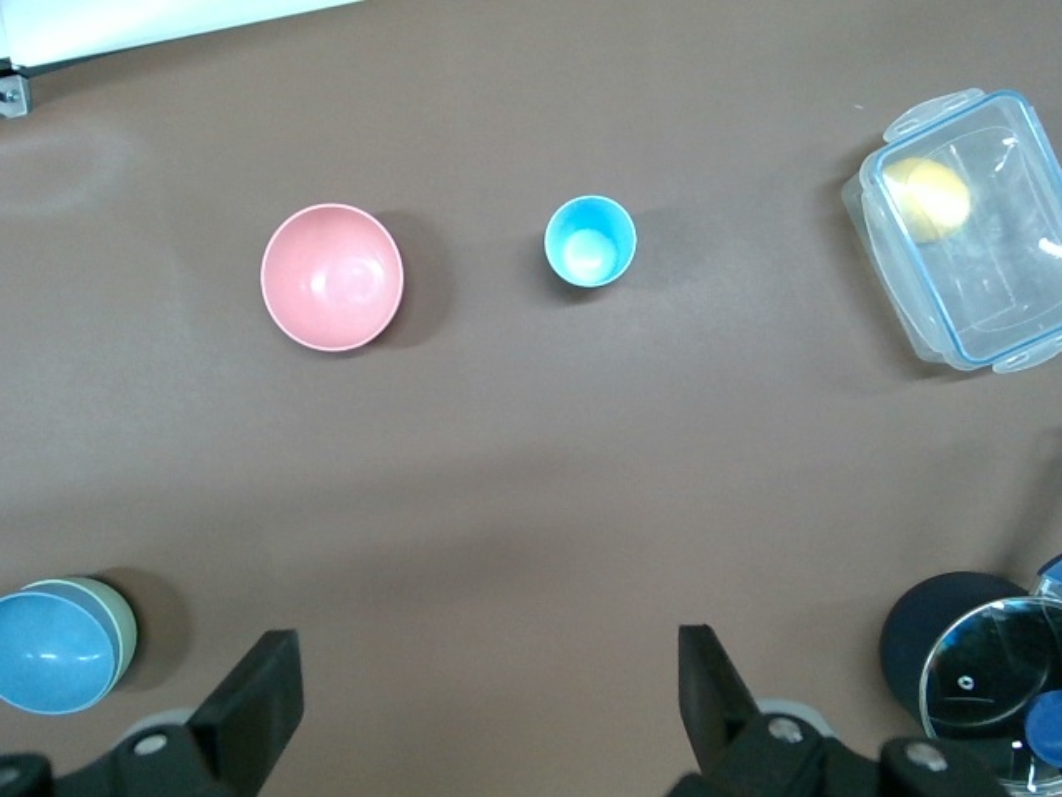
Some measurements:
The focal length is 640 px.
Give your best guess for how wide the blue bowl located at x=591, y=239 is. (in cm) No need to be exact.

Around 8 centimeters, I'd say.

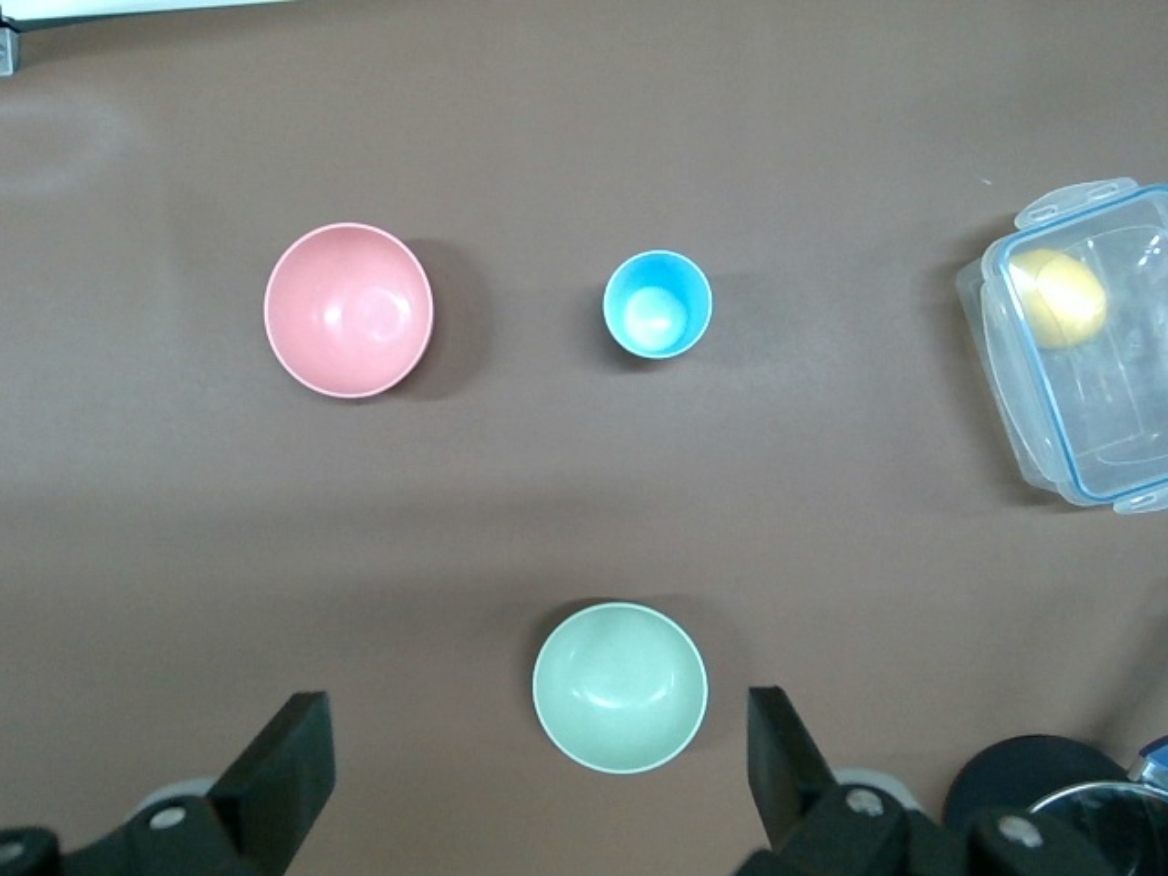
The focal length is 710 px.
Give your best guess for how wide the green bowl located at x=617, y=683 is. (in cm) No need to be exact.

Around 14 centimeters, I'd say.

